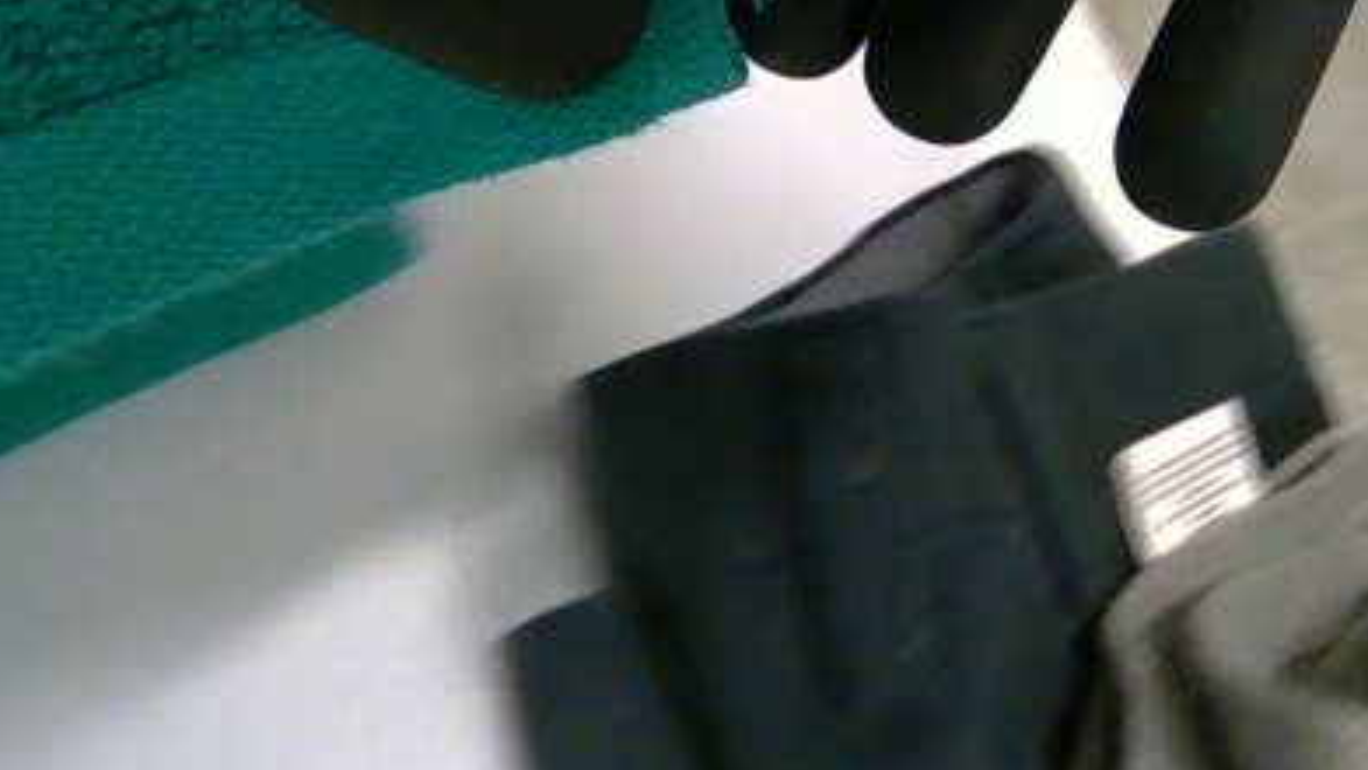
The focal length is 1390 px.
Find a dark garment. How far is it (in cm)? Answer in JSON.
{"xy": [855, 498], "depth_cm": 19.0}
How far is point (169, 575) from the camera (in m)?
0.173
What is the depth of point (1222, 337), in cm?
31.4
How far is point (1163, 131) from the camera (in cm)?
13.7
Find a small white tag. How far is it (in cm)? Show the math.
Position in the image: (1187, 474)
Edge pixels: (1165, 428), (1208, 524)
Apparent size = √((1208 − 1165)² + (524 − 428)²) = 105 px
True size ≈ 2.1 cm
Depth = focal length × true size / apparent size = 1390 × 2.1 / 105 = 27.8 cm
